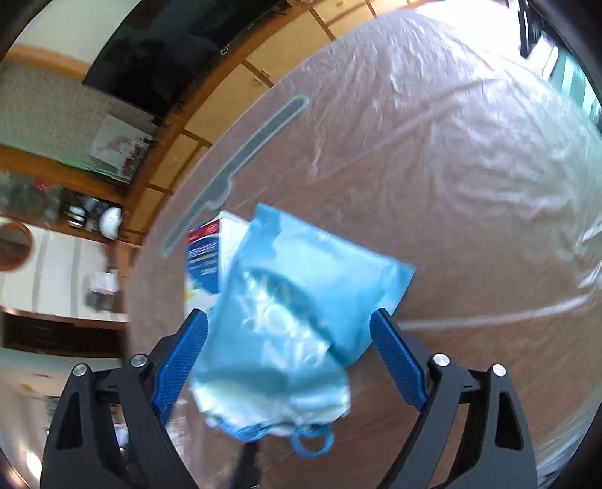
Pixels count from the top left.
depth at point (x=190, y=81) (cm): 109.8
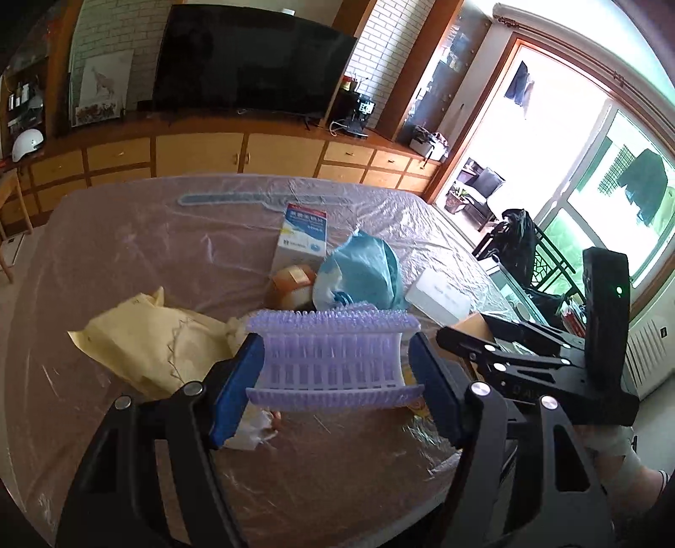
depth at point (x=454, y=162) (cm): 224.8
